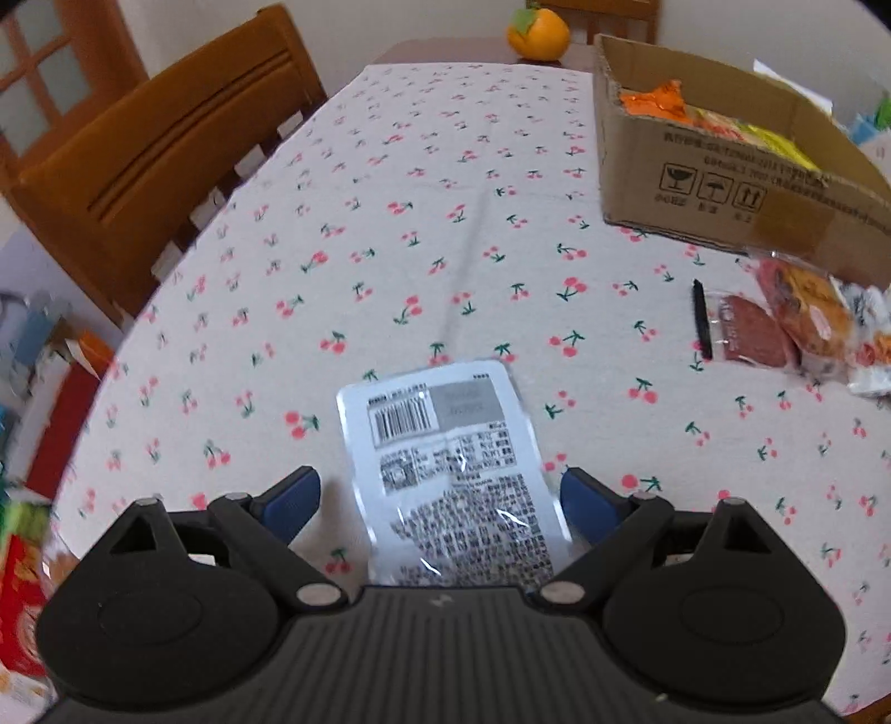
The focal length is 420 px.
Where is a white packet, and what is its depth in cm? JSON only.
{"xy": [456, 501], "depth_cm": 15.4}
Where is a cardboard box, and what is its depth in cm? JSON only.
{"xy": [675, 179], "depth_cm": 18.8}
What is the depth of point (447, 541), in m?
0.146
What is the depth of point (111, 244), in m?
0.251
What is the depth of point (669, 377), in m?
0.176
